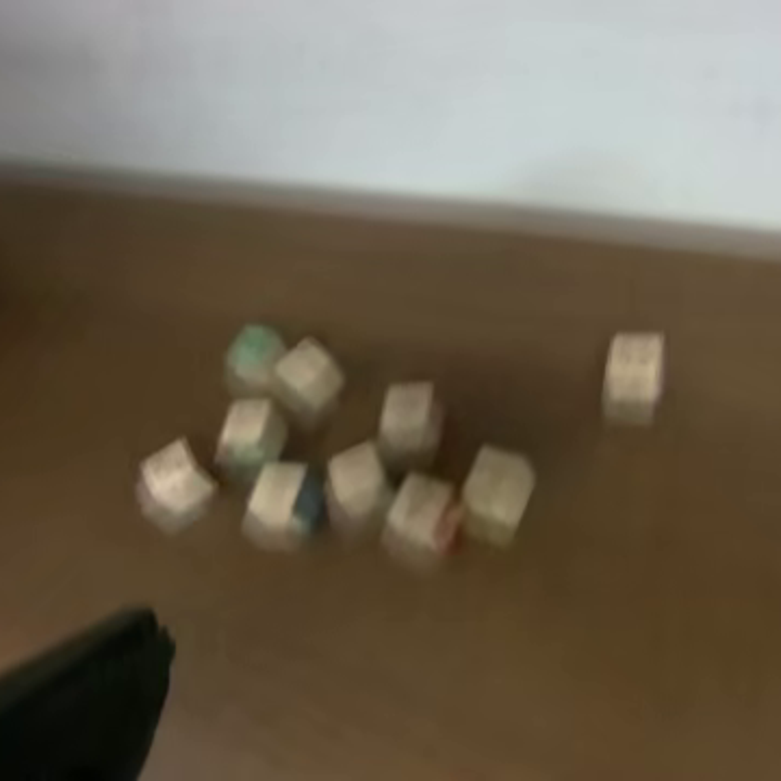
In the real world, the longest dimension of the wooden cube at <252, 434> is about 60 mm.
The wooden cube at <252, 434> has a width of 41 mm.
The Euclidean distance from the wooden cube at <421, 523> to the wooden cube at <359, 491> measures 48 mm.
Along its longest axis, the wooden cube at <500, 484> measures 57 mm.
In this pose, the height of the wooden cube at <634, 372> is 32 mm.
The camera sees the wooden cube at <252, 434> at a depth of 465 mm.
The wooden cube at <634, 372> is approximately 34 mm in width.
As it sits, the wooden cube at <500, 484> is 31 mm tall.
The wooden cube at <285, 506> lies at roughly 428 mm from the camera.
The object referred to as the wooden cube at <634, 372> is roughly 58 mm long.
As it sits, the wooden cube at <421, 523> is 32 mm tall.
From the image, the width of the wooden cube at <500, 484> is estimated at 36 mm.
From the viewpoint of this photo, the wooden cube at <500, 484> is 406 mm away.
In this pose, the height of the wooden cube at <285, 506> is 31 mm.
